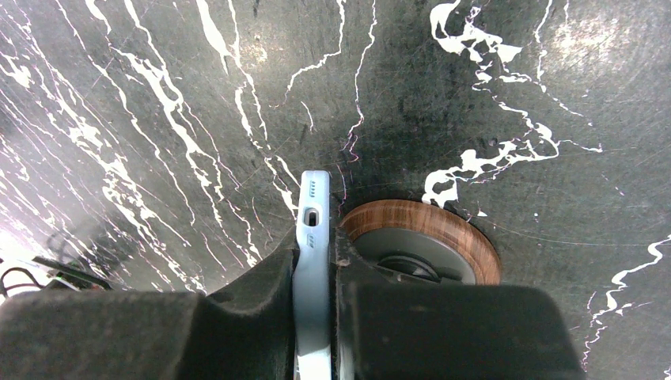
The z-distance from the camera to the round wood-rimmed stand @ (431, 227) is 168 mm.
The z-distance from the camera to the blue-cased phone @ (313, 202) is 134 mm.
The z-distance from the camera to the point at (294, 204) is 211 mm.
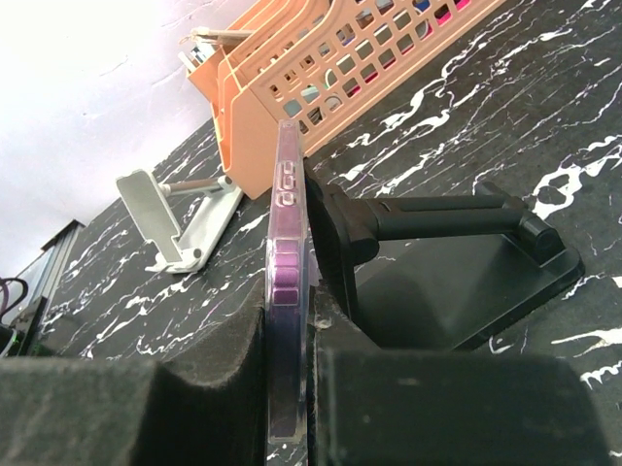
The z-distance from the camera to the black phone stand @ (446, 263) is 228 mm.
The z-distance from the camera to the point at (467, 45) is 371 mm.
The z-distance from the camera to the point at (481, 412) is 31 mm.
